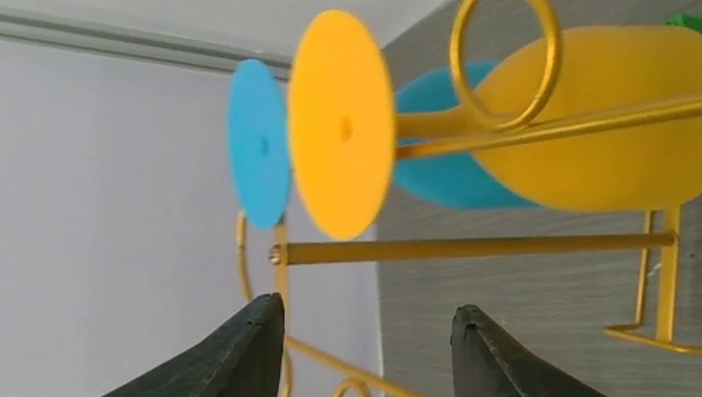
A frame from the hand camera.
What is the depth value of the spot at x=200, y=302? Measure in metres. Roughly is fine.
Depth: 0.80 m.
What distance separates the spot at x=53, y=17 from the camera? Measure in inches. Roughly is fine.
It's 30 in away.
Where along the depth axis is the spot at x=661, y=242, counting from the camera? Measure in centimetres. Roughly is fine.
The depth is 41 cm.
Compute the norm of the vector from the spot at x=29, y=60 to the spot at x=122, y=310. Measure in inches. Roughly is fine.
My estimate is 13 in.
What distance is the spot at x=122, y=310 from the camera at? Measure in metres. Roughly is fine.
0.76 m from the camera.
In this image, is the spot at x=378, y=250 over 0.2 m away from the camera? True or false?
True
